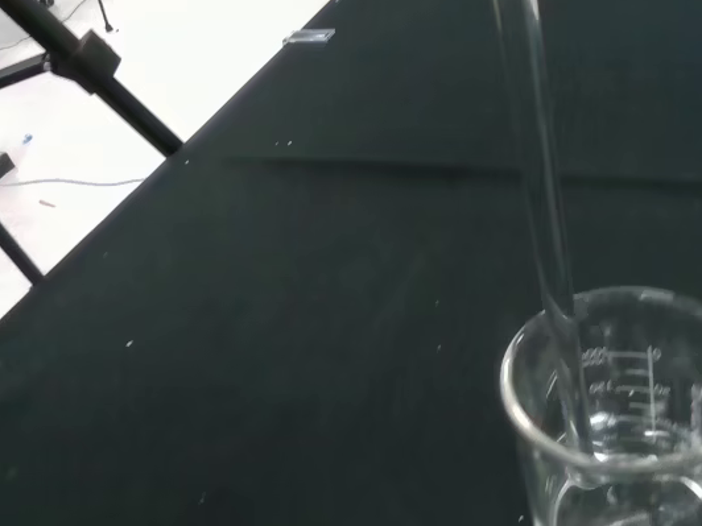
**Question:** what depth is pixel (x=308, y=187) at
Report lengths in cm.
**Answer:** 52.3 cm

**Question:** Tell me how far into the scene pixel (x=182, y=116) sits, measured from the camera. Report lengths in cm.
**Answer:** 231.4 cm

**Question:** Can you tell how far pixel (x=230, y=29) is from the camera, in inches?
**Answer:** 106.8 in

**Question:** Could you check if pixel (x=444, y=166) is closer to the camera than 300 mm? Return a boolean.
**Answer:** false

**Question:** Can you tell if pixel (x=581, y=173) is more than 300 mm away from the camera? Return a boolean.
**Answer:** true

